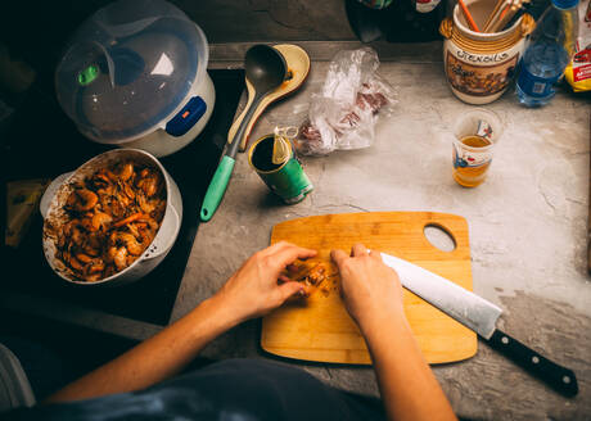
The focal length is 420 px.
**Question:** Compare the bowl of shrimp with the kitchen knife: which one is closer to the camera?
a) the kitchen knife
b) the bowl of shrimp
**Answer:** a

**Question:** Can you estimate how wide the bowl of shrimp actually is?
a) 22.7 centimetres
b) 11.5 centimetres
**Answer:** a

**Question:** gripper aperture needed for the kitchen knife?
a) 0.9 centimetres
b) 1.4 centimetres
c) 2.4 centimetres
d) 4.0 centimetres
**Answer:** d

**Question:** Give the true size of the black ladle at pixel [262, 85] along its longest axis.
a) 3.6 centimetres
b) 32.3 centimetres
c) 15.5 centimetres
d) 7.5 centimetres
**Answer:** b

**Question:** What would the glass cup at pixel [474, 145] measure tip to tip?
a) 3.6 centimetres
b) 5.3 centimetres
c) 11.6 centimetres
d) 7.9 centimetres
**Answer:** c

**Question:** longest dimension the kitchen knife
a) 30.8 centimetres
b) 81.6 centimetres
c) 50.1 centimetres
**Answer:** a

